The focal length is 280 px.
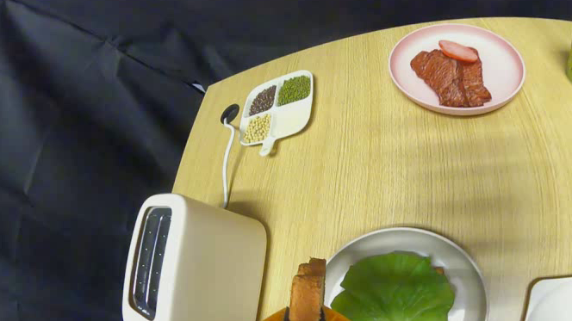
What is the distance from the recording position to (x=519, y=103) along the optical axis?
0.915ft

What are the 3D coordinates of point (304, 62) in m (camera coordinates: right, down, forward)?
(0.036, -0.246, 0.580)

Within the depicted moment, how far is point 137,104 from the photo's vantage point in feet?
2.845

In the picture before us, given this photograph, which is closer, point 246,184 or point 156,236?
point 156,236

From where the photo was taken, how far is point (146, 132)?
91.2cm

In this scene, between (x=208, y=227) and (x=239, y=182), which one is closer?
(x=208, y=227)

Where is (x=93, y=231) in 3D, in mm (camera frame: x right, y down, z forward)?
(-604, 225, 702)

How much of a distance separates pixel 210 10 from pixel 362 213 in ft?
2.422

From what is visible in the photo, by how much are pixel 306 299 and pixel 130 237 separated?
2.899ft

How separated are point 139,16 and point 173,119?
1.498 ft

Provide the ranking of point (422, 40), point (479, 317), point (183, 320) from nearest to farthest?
point (479, 317), point (183, 320), point (422, 40)

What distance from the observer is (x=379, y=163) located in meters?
0.360

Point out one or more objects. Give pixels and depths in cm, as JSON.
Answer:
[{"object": "tabletop", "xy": [523, 170], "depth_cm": 24.2}, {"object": "round plate", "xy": [469, 281], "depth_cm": 21.2}, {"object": "leafy greens", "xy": [400, 303], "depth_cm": 22.6}, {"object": "toaster", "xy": [193, 274], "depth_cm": 26.7}]

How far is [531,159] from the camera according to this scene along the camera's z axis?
0.240 meters

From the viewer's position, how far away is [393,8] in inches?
20.14

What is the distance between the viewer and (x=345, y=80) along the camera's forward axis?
0.477 metres

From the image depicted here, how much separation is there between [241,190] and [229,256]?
0.598 feet

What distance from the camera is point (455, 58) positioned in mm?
320
